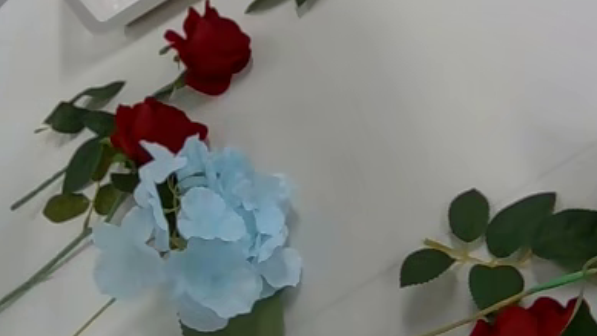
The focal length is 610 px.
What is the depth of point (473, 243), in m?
0.406
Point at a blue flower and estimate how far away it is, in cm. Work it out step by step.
Position in the image: (126, 260)
Endpoints: (119, 226), (134, 299)
Span in pixels = sqrt((134 - 119)^2 + (299 - 226)^2) = 75 px
Real span ≈ 5.0 cm
Distance = focal length * real span / span in pixels = 610 * 5.0 / 75 = 40.7 cm
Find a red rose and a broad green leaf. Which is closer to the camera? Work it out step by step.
Red rose: at (211, 52), depth ≈ 61.8 cm
Broad green leaf: at (517, 226), depth ≈ 39.2 cm
Depths: 39.2 < 61.8
Closer: broad green leaf
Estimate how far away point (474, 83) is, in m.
0.500
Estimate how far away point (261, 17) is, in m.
0.699
